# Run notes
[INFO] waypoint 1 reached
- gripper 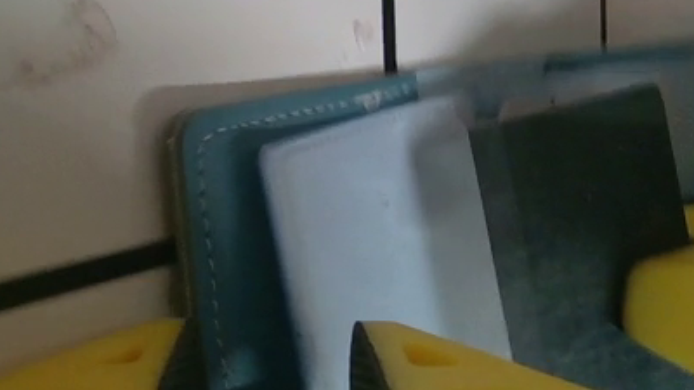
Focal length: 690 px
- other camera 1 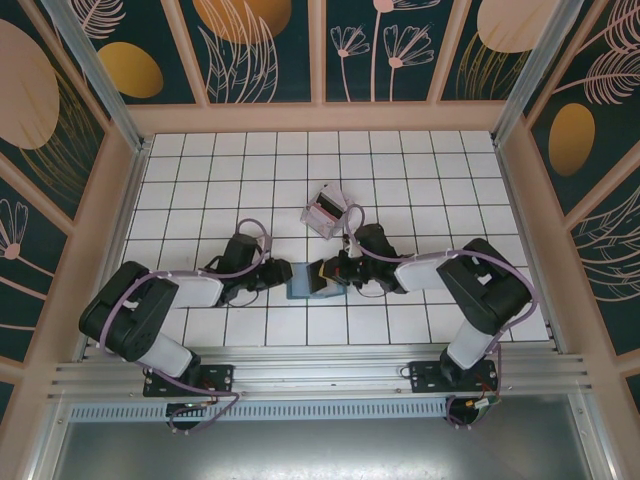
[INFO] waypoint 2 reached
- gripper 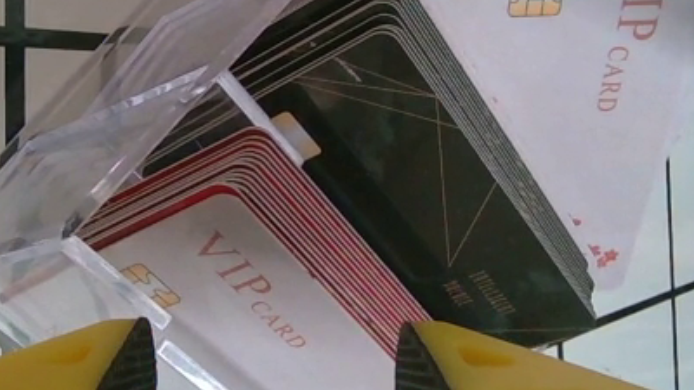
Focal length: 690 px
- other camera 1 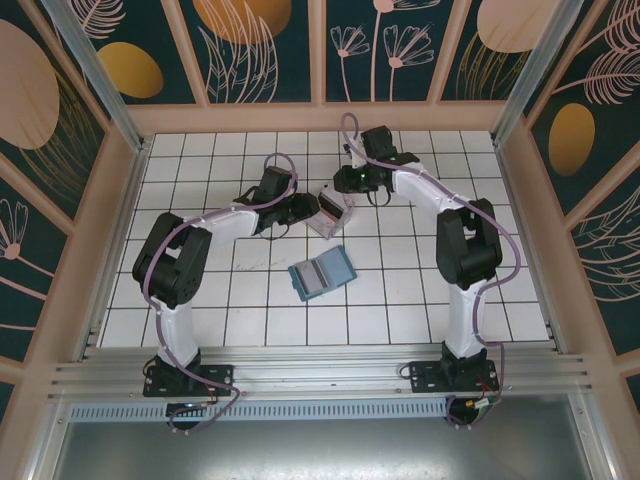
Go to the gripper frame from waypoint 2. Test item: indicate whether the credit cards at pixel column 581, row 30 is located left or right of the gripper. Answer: right
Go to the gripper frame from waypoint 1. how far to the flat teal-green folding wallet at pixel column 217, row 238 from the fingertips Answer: roughly 18 millimetres
